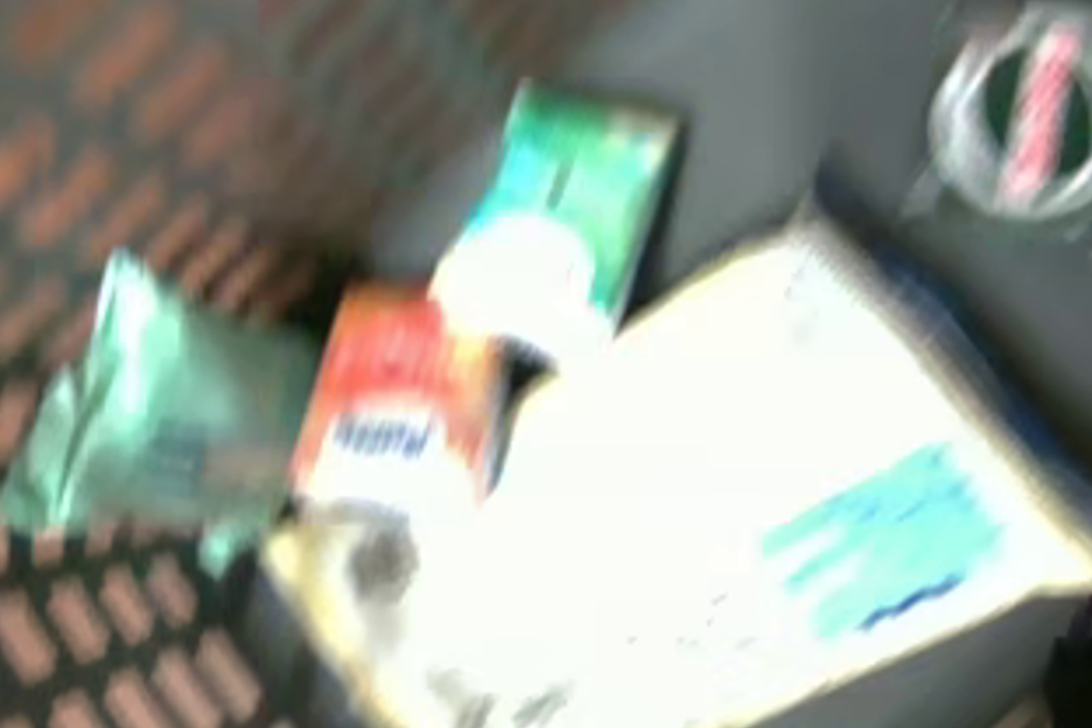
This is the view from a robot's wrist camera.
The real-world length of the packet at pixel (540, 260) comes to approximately 8 cm.
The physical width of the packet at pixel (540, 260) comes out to 5 cm.
